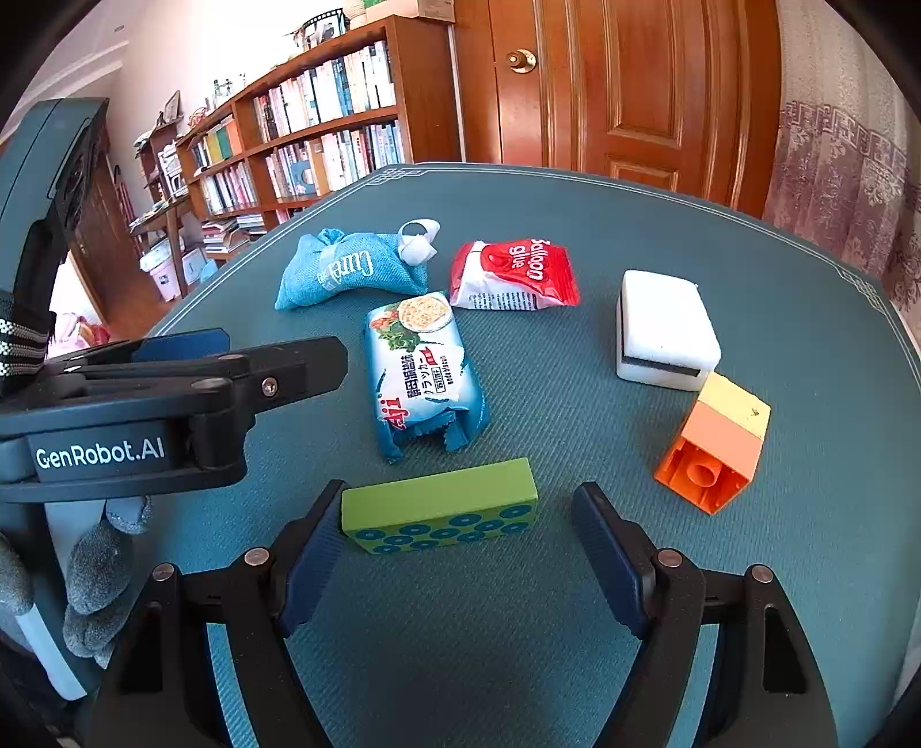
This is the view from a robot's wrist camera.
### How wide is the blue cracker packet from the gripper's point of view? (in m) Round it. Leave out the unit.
0.04

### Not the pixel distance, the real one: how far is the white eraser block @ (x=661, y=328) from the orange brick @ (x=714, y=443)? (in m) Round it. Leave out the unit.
0.06

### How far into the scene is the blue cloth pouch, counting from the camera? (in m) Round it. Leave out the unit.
0.19

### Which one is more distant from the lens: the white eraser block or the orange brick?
white eraser block

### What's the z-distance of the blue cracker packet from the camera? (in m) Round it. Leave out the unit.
0.14

